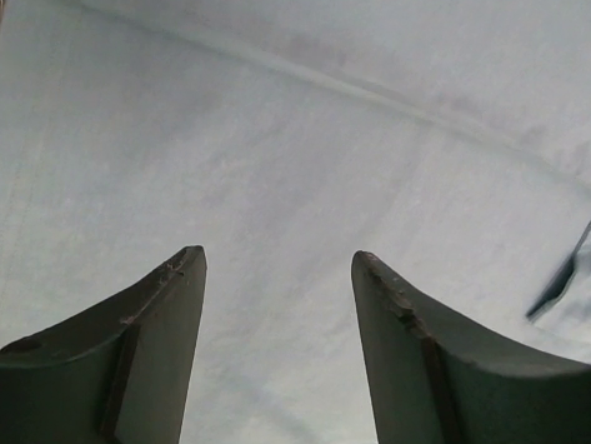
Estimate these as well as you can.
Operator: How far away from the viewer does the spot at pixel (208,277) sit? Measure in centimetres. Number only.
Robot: 24.4
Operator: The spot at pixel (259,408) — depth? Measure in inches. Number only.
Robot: 12.2
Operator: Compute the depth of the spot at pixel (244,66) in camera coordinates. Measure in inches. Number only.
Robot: 7.9
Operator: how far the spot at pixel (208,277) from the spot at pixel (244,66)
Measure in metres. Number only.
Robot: 0.104
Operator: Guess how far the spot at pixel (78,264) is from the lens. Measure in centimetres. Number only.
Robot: 21.1
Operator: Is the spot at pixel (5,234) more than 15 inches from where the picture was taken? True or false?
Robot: False.
